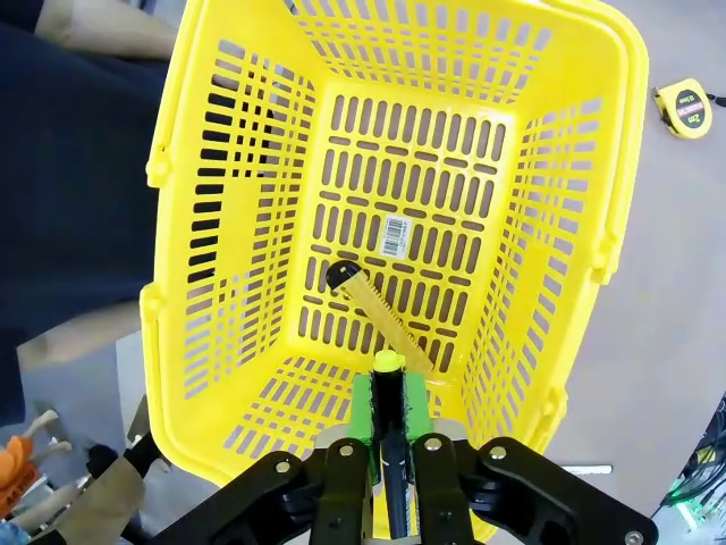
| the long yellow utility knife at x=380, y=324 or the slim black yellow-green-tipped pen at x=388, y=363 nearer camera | the slim black yellow-green-tipped pen |
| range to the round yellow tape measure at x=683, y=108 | 29.4 centimetres |
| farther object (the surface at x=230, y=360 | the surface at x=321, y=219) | the surface at x=321, y=219 |
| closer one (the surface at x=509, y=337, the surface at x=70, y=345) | the surface at x=509, y=337 |
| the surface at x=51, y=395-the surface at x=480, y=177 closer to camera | the surface at x=480, y=177 |
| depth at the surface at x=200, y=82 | 21.4 centimetres |
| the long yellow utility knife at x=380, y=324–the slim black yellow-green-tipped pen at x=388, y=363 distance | 25.7 centimetres |
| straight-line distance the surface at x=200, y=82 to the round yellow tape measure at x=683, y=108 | 42.9 centimetres |
